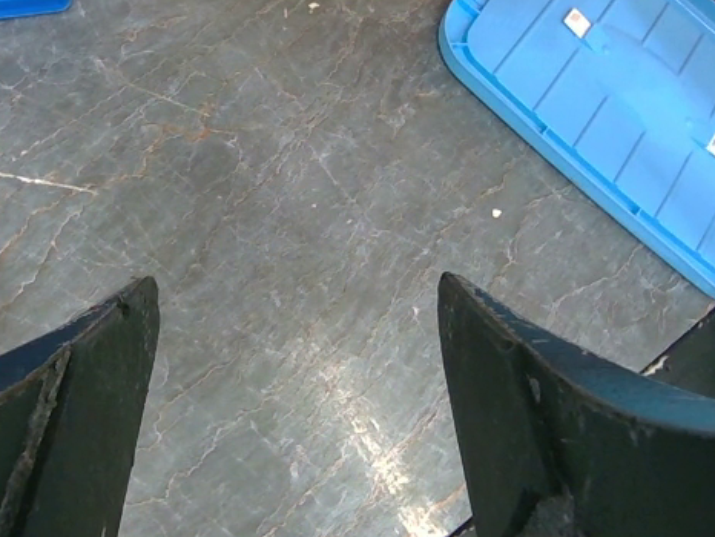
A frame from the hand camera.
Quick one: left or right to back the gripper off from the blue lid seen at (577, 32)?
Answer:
left
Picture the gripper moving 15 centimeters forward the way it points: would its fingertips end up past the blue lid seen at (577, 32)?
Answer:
no
